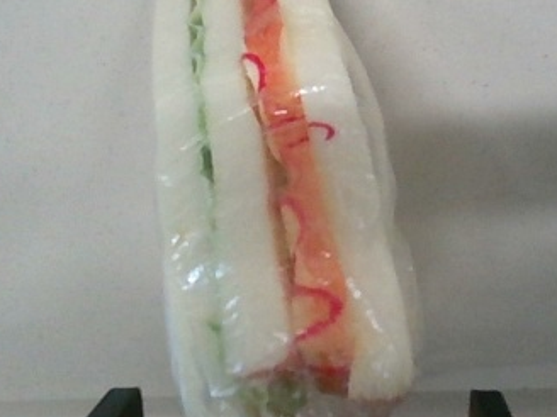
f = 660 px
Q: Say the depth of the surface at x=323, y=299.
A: Around 135 millimetres.
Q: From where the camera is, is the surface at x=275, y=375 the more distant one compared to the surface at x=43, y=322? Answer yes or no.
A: No.
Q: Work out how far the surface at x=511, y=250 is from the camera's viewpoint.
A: 217 millimetres or so.
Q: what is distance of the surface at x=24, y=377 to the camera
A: The surface at x=24, y=377 sits about 266 millimetres away.
